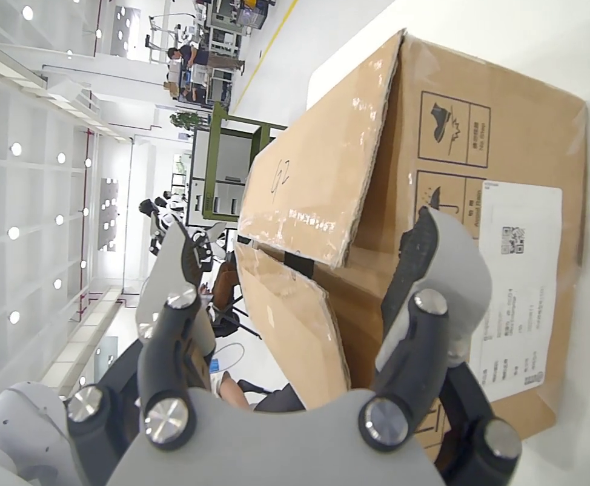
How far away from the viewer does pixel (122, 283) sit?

6.34 m

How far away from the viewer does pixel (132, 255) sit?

6.25 m

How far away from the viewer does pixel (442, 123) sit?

0.14 m

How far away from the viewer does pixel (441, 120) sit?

0.14 m

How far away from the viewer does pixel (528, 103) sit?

0.16 m

